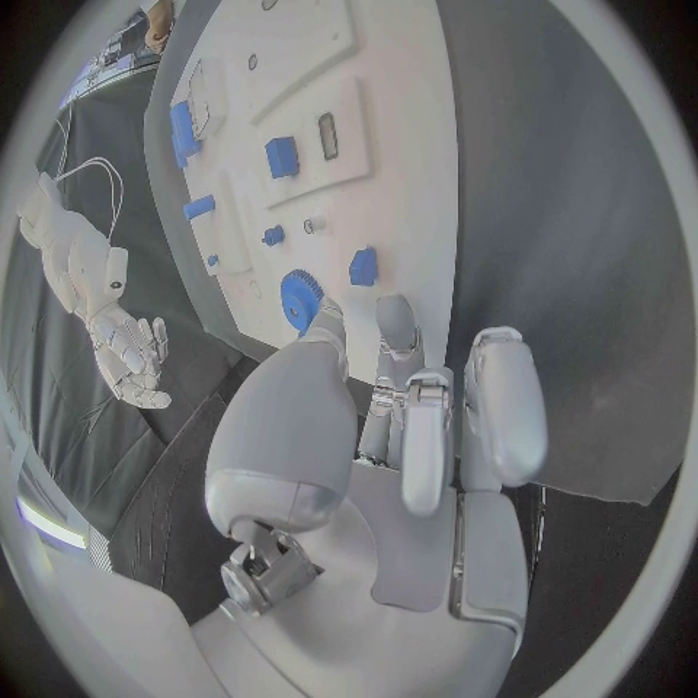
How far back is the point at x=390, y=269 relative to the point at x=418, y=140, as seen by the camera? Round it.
About 0.06 meters further away.

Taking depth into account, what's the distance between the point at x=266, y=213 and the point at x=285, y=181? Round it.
They're about 0.05 meters apart.

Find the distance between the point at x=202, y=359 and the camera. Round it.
Its depth is about 1.01 meters.

